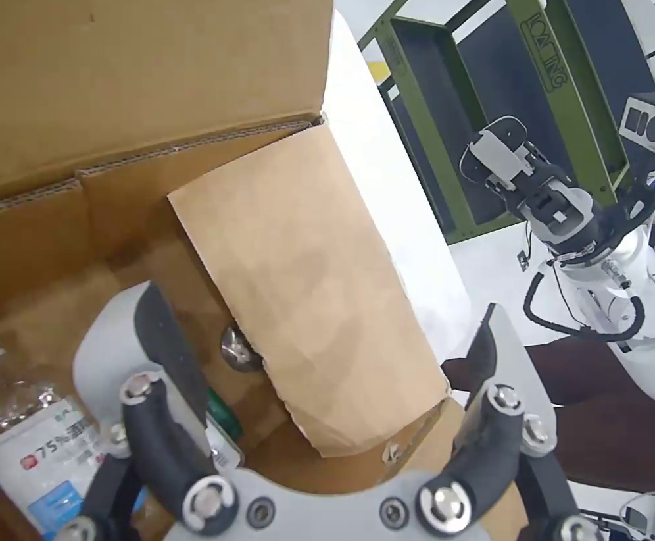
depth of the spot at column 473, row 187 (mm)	915
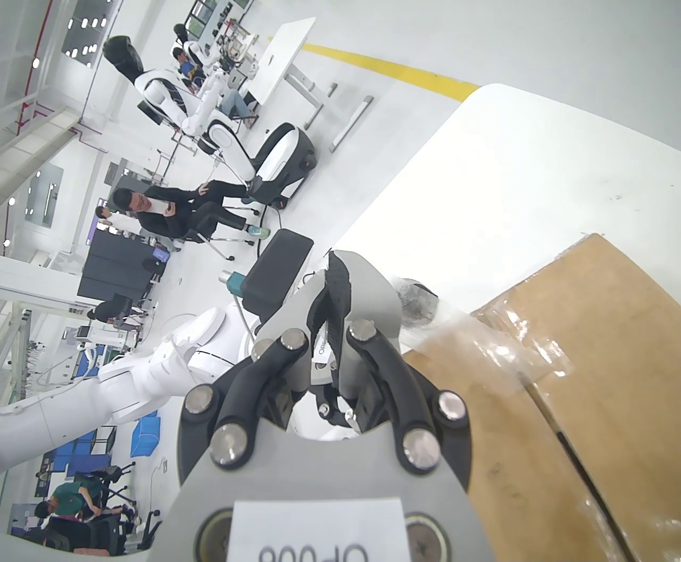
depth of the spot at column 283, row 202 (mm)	2210
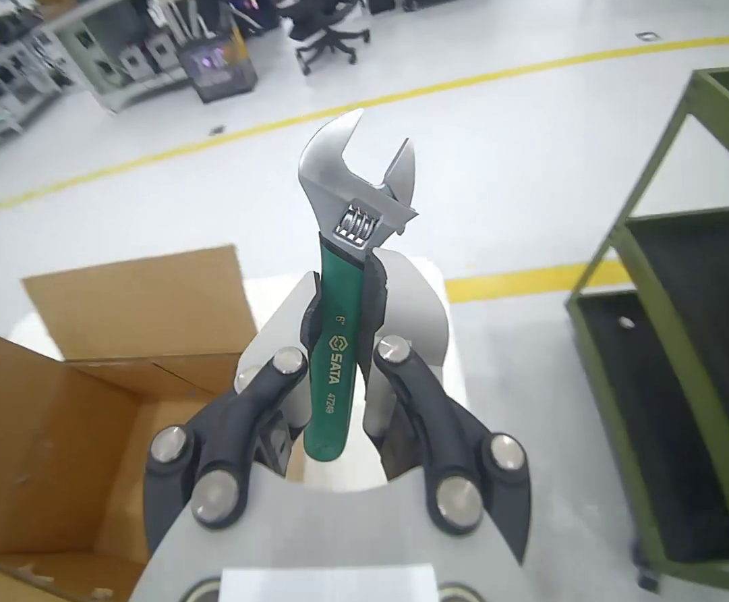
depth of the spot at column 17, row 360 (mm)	353
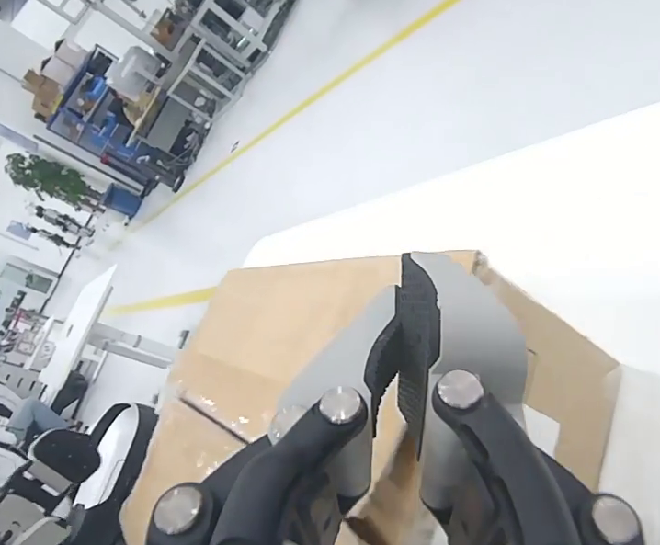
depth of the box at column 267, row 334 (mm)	307
